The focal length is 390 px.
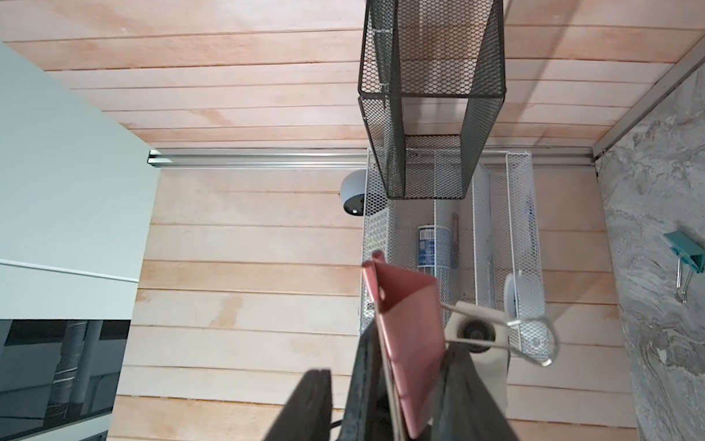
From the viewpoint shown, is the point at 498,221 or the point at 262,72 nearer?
the point at 262,72

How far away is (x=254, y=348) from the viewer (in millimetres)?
782

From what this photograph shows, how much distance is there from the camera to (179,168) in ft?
2.91

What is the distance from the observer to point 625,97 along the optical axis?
0.55m

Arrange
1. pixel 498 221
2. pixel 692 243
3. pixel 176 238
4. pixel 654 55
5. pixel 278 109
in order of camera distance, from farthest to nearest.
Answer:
pixel 176 238 > pixel 498 221 > pixel 278 109 > pixel 654 55 > pixel 692 243

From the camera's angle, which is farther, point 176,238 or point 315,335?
point 176,238

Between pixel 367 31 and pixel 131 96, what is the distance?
49.0 cm

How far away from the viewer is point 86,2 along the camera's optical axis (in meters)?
0.45

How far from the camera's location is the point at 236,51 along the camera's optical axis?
509mm

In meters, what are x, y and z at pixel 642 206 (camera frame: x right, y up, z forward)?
(0.436, 0.020, 0.536)

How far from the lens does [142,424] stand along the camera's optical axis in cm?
80.9

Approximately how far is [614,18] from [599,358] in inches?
21.34

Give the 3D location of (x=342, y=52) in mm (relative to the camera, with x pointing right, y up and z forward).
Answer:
(-13, 208, 491)

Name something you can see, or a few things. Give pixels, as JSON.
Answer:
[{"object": "clip", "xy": [400, 305]}]

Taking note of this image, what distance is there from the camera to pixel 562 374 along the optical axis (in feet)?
2.27

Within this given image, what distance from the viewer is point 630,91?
532 millimetres

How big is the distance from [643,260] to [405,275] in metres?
0.62

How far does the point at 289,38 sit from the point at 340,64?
0.08 metres
